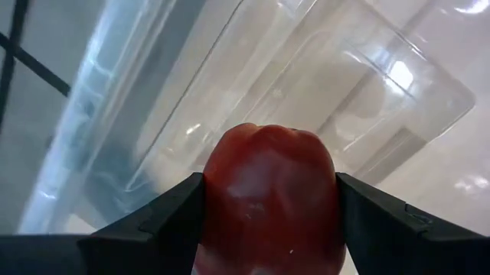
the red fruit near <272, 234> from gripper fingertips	2.7 centimeters
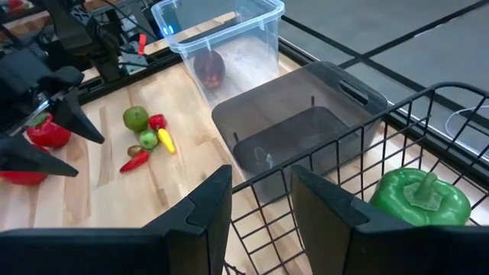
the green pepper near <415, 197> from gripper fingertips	18.0 centimeters
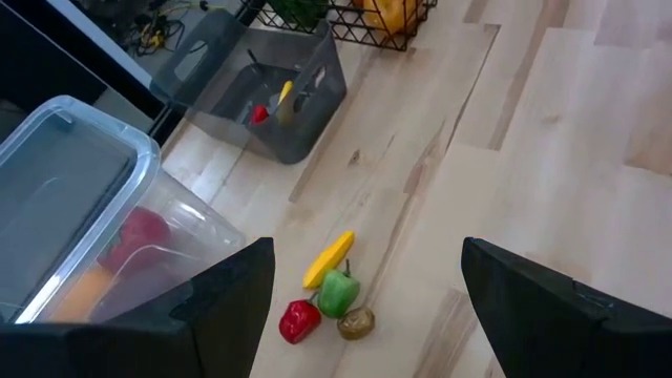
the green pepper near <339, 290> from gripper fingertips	16.8 centimeters
